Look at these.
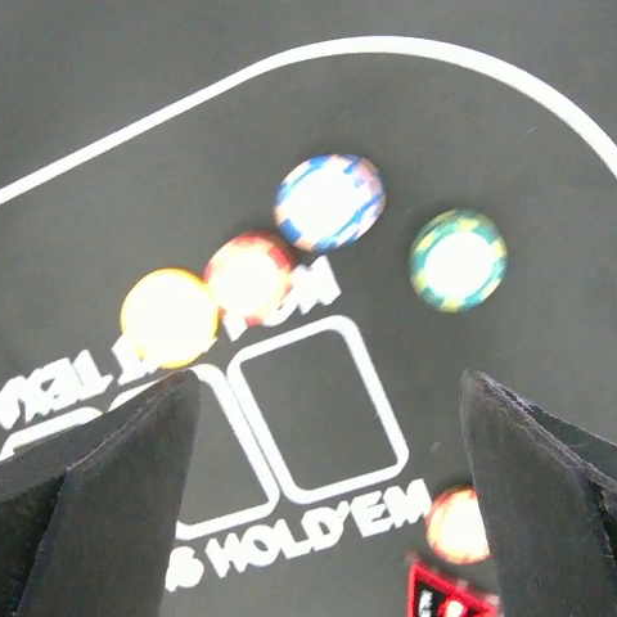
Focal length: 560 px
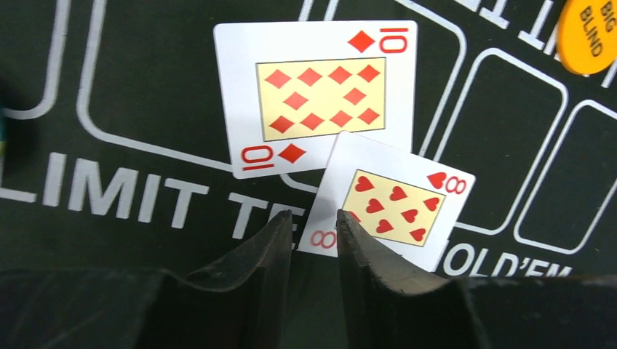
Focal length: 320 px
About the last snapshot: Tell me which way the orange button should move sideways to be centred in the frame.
left
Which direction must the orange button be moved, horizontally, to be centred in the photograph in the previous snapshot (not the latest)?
right
